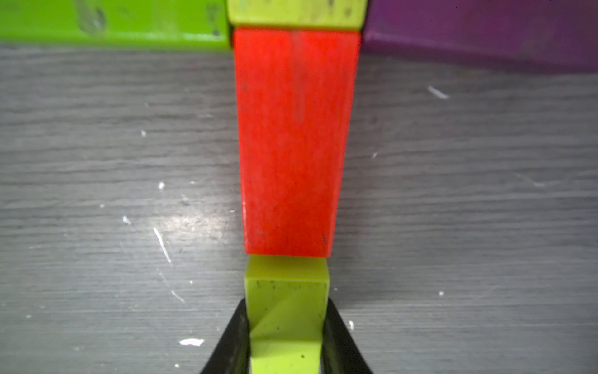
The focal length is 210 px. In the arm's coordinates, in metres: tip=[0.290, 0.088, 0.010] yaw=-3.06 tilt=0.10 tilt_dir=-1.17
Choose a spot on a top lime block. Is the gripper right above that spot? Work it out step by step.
Top lime block: pixel (165, 24)
Spot straight below the gripper: (290, 307)
Offset right in the image ≈ -0.029 m
Offset up in the image ≈ 0.098 m
Image right, in the arm's axes = (cos(yaw), sin(yaw)) = (cos(-3.06), sin(-3.06)) = (-0.997, -0.082)
Image up, in the arm's axes = (-sin(yaw), cos(yaw)) = (0.082, -0.997)
Move = offset right × image right + offset up × image up = -0.029 × (-0.997, -0.082) + 0.098 × (0.082, -0.997) = (0.037, -0.095) m
Target = tip + move = (0.290, 0.088) + (0.037, -0.095) = (0.327, -0.007) m
Distance to move = √(0.037² + (-0.095)²) = 0.102 m
Lined up (within 0.02 m)? 0.102 ≥ 0.02, so no
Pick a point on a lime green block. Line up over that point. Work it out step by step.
Lime green block: pixel (287, 283)
Spot straight below the gripper: (290, 307)
Offset right in the image ≈ -0.001 m
Offset up in the image ≈ 0.028 m
Image right, in the arm's axes = (cos(yaw), sin(yaw)) = (cos(-3.06), sin(-3.06)) = (-0.997, -0.082)
Image up, in the arm's axes = (-sin(yaw), cos(yaw)) = (0.082, -0.997)
Move = offset right × image right + offset up × image up = -0.001 × (-0.997, -0.082) + 0.028 × (0.082, -0.997) = (0.003, -0.028) m
Target = tip + move = (0.290, 0.088) + (0.003, -0.028) = (0.293, 0.060) m
Distance to move = √(0.003² + (-0.028)²) = 0.028 m
Lined up to begin with (within 0.02 m)? 0.028 ≥ 0.02, so no
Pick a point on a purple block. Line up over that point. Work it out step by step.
Purple block: pixel (522, 35)
Spot straight below the gripper: (290, 307)
Offset right in the image ≈ 0.053 m
Offset up in the image ≈ 0.095 m
Image right, in the arm's axes = (cos(yaw), sin(yaw)) = (cos(-3.06), sin(-3.06)) = (-0.997, -0.082)
Image up, in the arm's axes = (-sin(yaw), cos(yaw)) = (0.082, -0.997)
Move = offset right × image right + offset up × image up = 0.053 × (-0.997, -0.082) + 0.095 × (0.082, -0.997) = (-0.045, -0.099) m
Target = tip + move = (0.290, 0.088) + (-0.045, -0.099) = (0.245, -0.011) m
Distance to move = √((-0.045)² + (-0.099)²) = 0.109 m
Lined up to begin with (within 0.02 m)? 0.109 ≥ 0.02, so no
